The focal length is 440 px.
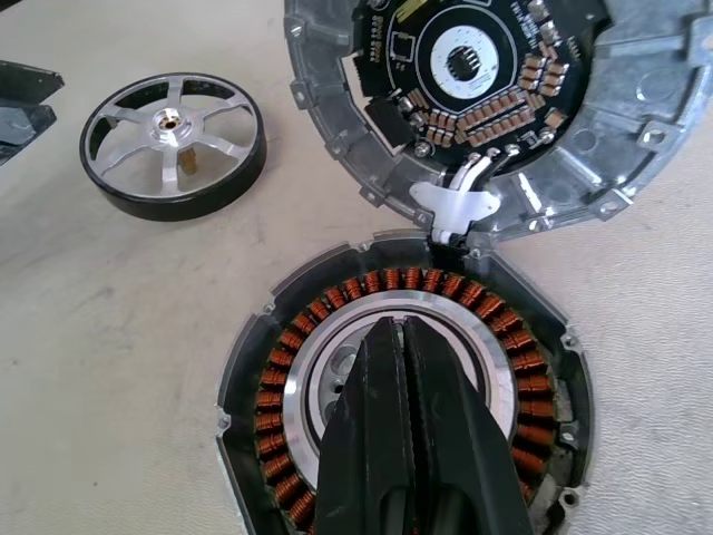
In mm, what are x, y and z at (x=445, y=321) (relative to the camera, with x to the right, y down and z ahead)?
(23, 13, 106)

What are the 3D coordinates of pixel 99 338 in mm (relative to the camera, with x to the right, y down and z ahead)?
(-101, 29, 175)

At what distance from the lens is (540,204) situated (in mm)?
103

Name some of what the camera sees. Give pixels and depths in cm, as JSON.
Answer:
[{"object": "white connector", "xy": [458, 207], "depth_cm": 11.4}, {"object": "motor housing", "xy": [277, 378], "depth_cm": 11.9}, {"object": "lid", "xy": [625, 135], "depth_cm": 8.4}]

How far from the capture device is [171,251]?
191 millimetres

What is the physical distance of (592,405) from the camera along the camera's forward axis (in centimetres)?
11.3

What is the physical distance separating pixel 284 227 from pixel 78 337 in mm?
95

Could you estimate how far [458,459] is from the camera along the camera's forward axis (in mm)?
61

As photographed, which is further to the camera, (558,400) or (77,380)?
(77,380)

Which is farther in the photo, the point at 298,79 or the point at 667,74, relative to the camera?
the point at 298,79

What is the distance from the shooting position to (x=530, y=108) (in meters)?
0.094

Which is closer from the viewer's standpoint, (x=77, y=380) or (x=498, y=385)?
(x=498, y=385)

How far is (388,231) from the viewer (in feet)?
0.537

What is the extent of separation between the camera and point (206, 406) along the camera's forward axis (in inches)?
5.75

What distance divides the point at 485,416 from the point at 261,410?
0.220 feet

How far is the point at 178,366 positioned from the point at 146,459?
0.031 metres

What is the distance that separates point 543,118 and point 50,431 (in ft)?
0.611

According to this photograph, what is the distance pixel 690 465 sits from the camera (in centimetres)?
10.7
